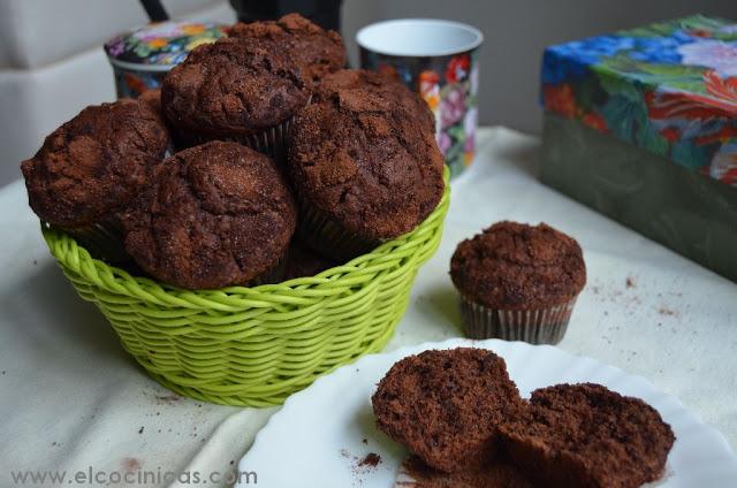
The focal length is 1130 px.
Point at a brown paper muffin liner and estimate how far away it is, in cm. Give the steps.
Location: (516, 322)
Edges: (463, 320), (567, 325)
Span in pixels = √((567 − 463)² + (325 − 320)²) = 104 px
True span ≈ 5.2 cm
Depth = focal length × true span ÷ span in pixels = 1130 × 5.2 ÷ 104 = 56.5 cm
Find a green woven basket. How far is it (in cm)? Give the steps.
Location: (257, 319)
Edges: (115, 329), (405, 305)
Span in pixels = √((405 − 115)² + (329 − 305)²) = 291 px
True span ≈ 13.1 cm
Depth = focal length × true span ÷ span in pixels = 1130 × 13.1 ÷ 291 = 50.9 cm
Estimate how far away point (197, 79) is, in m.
0.513
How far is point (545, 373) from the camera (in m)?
0.520
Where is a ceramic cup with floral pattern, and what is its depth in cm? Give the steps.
Location: (432, 74)
Edges: (396, 20), (472, 158)
Span in pixels = √((472 − 396)² + (158 − 20)²) = 158 px
True span ≈ 10.0 cm
Depth = focal length × true span ÷ span in pixels = 1130 × 10.0 ÷ 158 = 71.5 cm
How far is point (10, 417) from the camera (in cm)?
53.4
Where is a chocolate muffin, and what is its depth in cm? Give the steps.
Location: (364, 162)
Edges: (350, 257), (375, 73)
Span in pixels = √((375 − 350)² + (257 − 73)²) = 186 px
True span ≈ 8.4 cm
Depth = focal length × true span ÷ span in pixels = 1130 × 8.4 ÷ 186 = 51.0 cm
